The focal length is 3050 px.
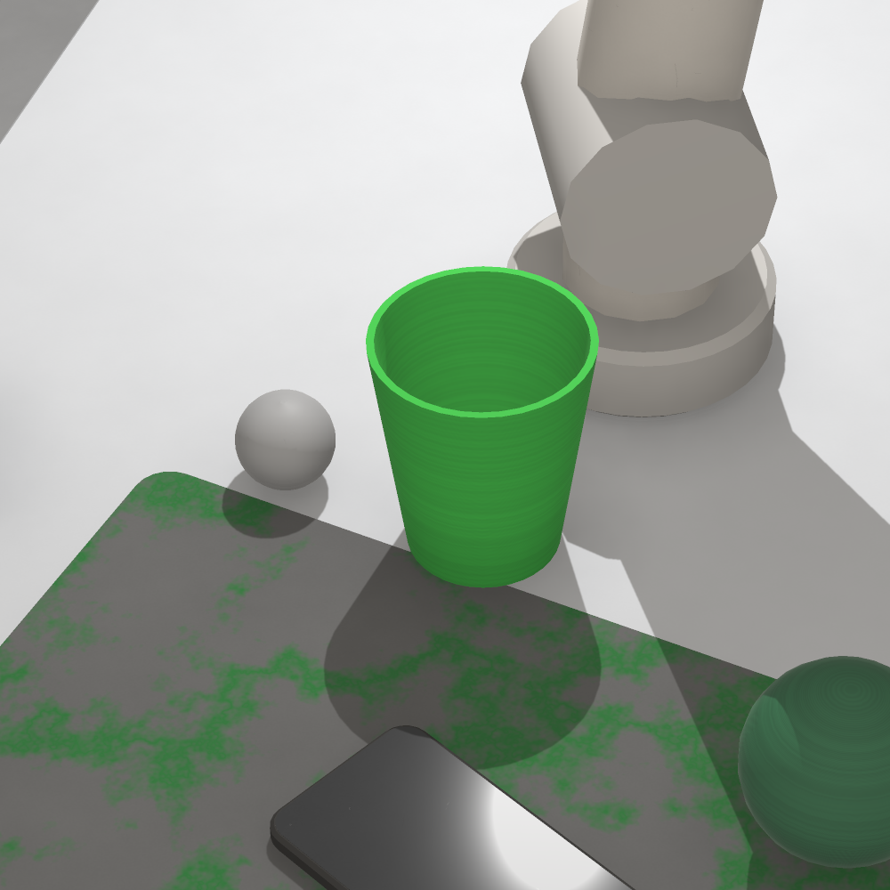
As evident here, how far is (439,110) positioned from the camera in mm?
1400

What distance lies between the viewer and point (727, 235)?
3.910 feet

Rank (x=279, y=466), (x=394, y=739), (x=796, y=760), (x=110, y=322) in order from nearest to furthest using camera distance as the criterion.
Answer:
(x=796, y=760) < (x=394, y=739) < (x=279, y=466) < (x=110, y=322)

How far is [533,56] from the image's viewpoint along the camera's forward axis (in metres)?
1.225

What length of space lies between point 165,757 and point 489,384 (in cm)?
19.6

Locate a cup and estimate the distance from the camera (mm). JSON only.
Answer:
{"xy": [482, 464], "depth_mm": 1115}

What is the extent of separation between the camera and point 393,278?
1.311 meters

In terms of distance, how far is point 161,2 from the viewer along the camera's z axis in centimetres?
146.8

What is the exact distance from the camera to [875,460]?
1222 mm

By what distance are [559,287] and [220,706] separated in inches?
7.94

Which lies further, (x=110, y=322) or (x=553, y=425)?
(x=110, y=322)

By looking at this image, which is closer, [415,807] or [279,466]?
[415,807]

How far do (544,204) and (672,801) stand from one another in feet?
1.146

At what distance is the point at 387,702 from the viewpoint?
3.701 ft

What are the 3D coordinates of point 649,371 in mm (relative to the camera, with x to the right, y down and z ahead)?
(82, -29, 1221)

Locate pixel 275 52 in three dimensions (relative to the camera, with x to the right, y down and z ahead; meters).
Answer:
(-0.080, -0.185, 1.436)

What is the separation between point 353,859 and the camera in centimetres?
106.2

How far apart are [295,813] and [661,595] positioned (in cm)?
17.8
